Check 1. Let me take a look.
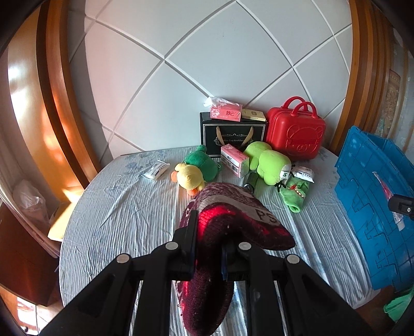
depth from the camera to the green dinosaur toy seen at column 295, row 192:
51 cm.
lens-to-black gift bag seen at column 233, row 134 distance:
64 cm.
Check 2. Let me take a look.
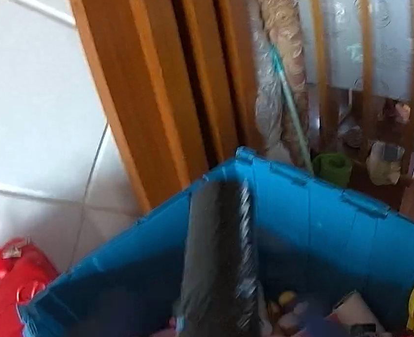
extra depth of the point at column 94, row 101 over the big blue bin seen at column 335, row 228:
35 cm.
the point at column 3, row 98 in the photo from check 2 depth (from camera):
55 cm.
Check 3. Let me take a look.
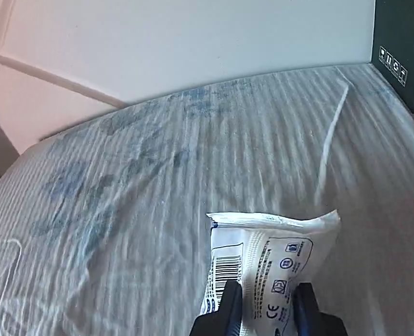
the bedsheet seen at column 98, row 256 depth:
19 cm.
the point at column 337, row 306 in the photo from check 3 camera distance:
13 cm.
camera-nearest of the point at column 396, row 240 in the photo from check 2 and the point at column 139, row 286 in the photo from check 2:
The point at column 396, row 240 in the photo from check 2.
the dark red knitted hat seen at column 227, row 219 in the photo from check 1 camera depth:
9 cm.
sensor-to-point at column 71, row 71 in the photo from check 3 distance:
31 cm.
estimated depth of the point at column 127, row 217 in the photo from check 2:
88 cm.
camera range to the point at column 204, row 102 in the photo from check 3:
29 cm.
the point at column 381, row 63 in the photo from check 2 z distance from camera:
106 cm.
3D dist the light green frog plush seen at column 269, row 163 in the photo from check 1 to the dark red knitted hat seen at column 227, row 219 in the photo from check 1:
50 cm.
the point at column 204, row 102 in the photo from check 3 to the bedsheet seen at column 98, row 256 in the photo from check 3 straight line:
18 cm.
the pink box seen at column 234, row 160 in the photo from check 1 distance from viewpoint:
58 cm.
